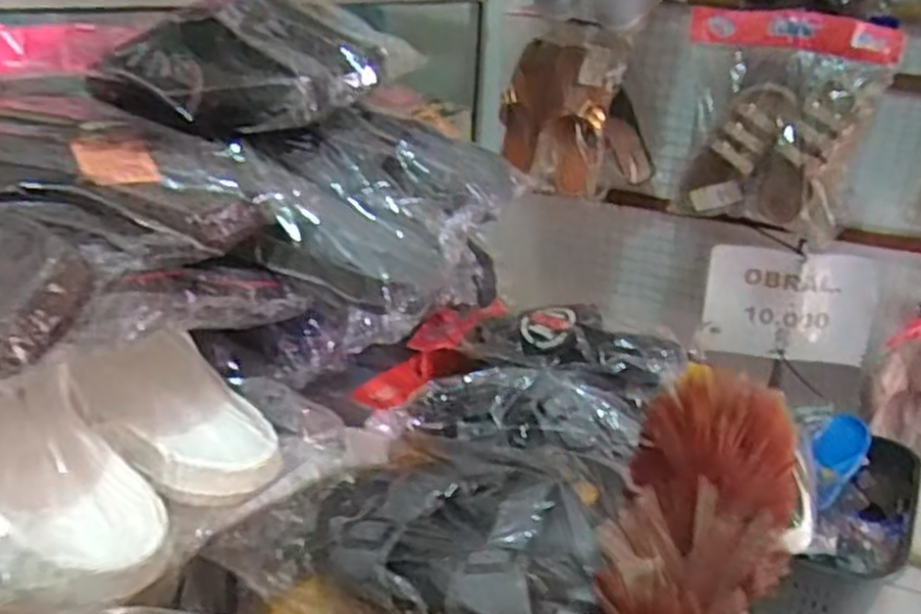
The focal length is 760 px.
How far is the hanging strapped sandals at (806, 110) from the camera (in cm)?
123.1
